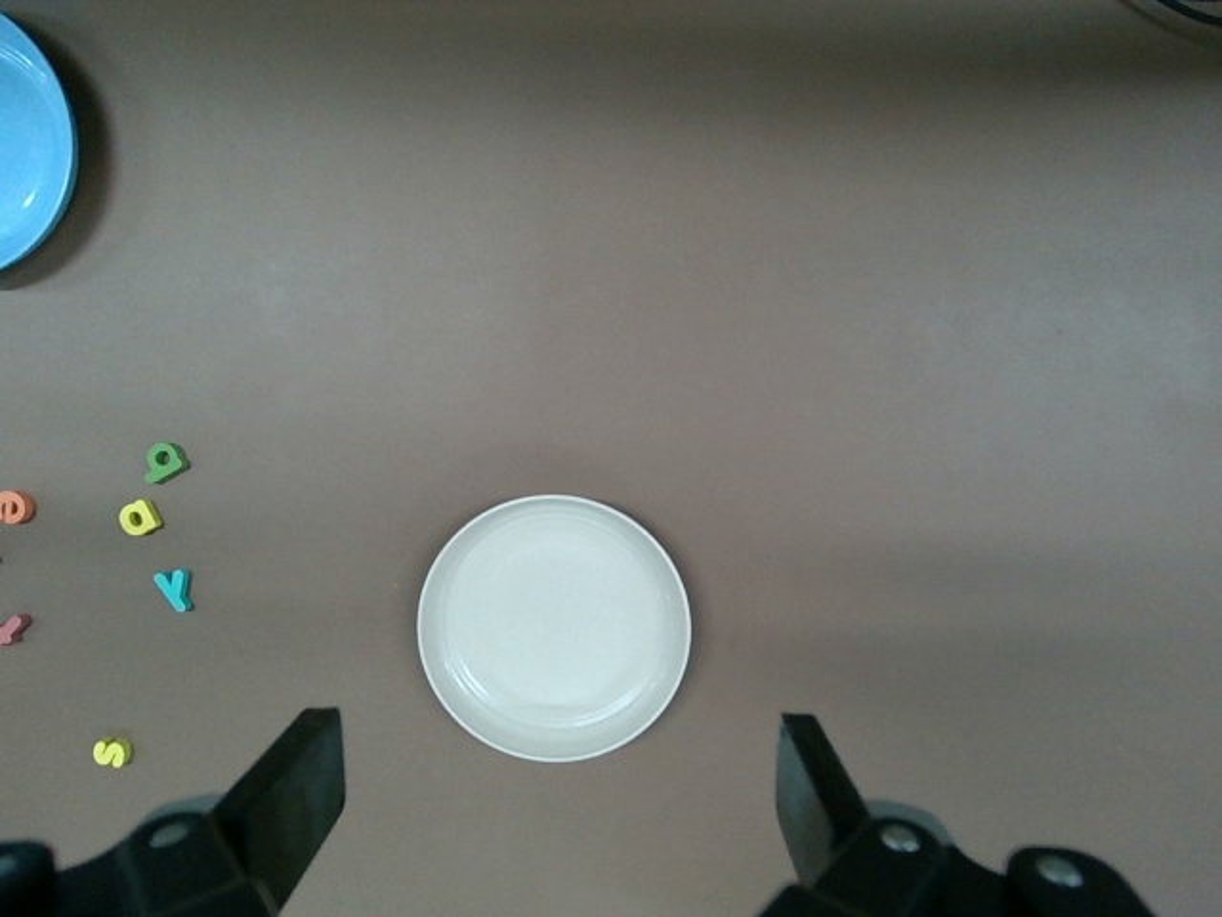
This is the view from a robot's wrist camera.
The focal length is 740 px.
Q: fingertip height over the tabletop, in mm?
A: 385 millimetres
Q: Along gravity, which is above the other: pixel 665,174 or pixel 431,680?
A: Pixel 431,680
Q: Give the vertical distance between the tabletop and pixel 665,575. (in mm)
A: 17 millimetres
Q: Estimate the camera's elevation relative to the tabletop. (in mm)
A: 543 millimetres
